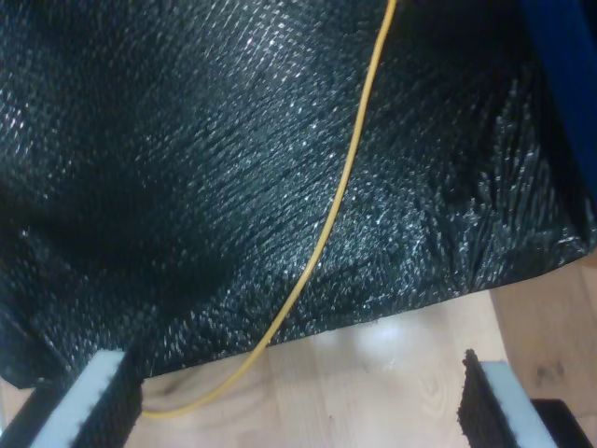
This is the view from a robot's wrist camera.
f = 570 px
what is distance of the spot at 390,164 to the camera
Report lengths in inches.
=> 19.2 inches.
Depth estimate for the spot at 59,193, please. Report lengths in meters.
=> I'd estimate 0.493 meters.
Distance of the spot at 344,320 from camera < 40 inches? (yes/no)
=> yes
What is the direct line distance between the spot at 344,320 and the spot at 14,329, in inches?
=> Somewhere around 10.8 inches.
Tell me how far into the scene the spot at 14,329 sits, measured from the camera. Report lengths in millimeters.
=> The depth is 474 millimeters.
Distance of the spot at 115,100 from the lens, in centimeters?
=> Depth: 50.4 centimeters.
